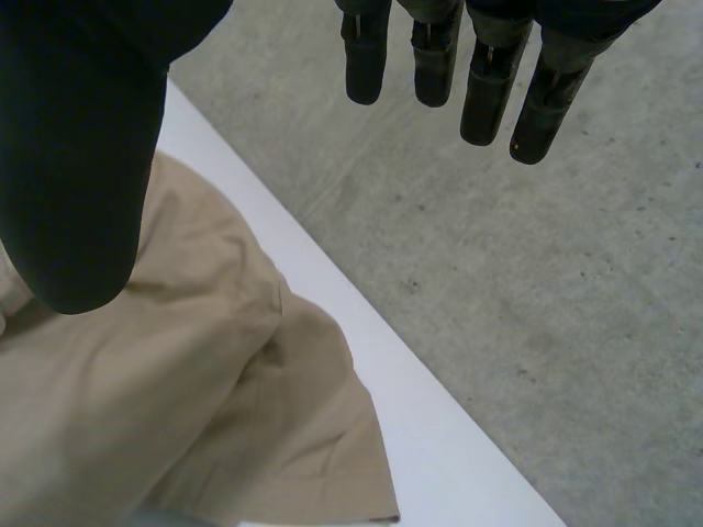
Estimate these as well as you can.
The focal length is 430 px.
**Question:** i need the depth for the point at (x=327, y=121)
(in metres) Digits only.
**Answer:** 0.706

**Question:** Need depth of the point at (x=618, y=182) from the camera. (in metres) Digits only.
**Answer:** 0.556

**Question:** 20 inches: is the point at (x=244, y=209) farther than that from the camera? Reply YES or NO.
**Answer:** YES

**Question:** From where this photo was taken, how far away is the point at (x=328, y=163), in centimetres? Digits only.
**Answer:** 71.4

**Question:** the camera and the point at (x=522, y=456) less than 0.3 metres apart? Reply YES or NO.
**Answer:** NO

